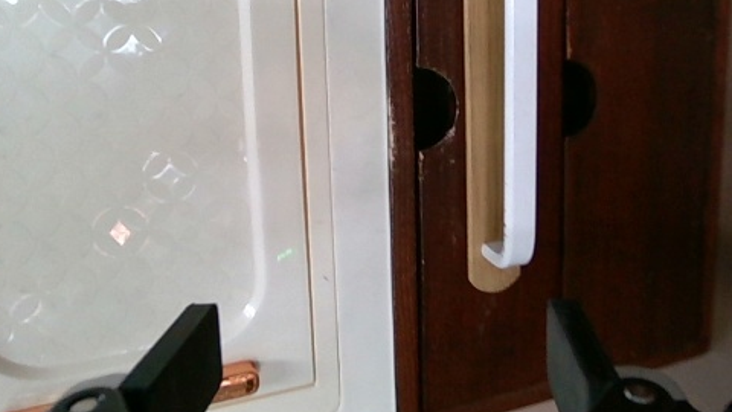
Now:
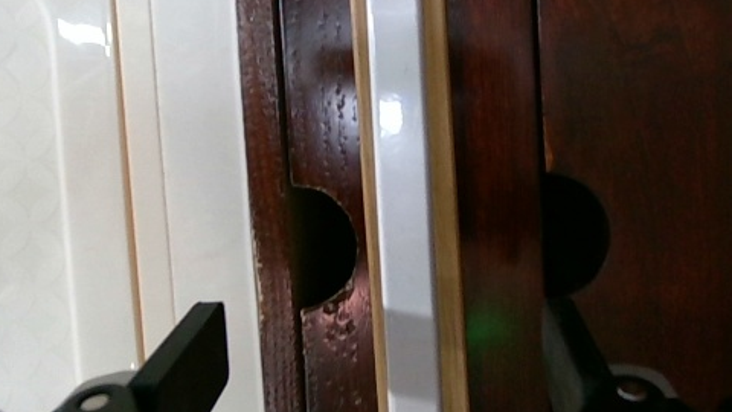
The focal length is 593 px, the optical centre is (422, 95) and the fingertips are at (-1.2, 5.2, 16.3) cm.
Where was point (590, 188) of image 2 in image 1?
[589, 70]
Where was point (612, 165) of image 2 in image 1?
[601, 57]
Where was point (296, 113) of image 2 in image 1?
[422, 17]
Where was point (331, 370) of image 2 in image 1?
[437, 189]
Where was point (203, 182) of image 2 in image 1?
[355, 65]
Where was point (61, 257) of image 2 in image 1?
[241, 122]
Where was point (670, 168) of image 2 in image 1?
[629, 59]
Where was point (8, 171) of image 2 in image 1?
[199, 56]
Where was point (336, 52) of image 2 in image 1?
out of view
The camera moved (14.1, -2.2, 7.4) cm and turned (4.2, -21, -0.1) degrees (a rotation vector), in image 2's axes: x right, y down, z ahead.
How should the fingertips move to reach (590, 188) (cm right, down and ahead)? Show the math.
In image 1: (589, 70)
Lens distortion: small
With the camera's turn undone = (589, 70) rotated by (-4.2, 21, 0.1) degrees = (864, 114)
Shift in x = 864 - 590 = 274 px
Pixels from centre = 864 - 422 = 442 px
Depth = (focal length * move right - pixels from centre * move ahead) / shift = (593 * 14.1 - 442 * 7.4) / 274 = (8361.3 - 3270.8) / 274 = 5090.5 / 274 = 18.6 cm
Right of the camera = (x - centre x) * depth / focal length = (590 - 422) * 18.6 / 593 = 5.3 cm
Down from the camera = (y - centre y) * depth / focal length = (188 - 95) * 18.6 / 593 = 2.9 cm
From the fingertips = (right, down, depth) - fingertips = (5.3, 2.9, 18.6) - (-1.2, 5.2, 16.3) = (6.5, -2.3, 2.3) cm
Between the fingers? no
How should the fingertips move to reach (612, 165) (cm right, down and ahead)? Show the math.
In image 1: (601, 57)
Lens distortion: small
With the camera's turn undone = (601, 57) rotated by (-4.2, 21, 0.1) degrees = (881, 98)
Shift in x = 881 - 612 = 269 px
Pixels from centre = 881 - 422 = 459 px
Depth = (focal length * move right - pixels from centre * move ahead) / shift = (593 * 14.1 - 459 * 7.4) / 269 = (8361.3 - 3396.6) / 269 = 4964.7 / 269 = 18.5 cm
Right of the camera = (x - centre x) * depth / focal length = (612 - 422) * 18.5 / 593 = 5.9 cm
Down from the camera = (y - centre y) * depth / focal length = (165 - 95) * 18.5 / 593 = 2.2 cm
From the fingertips = (right, down, depth) - fingertips = (5.9, 2.2, 18.5) - (-1.2, 5.2, 16.3) = (7.1, -3.0, 2.2) cm
Between the fingers? no
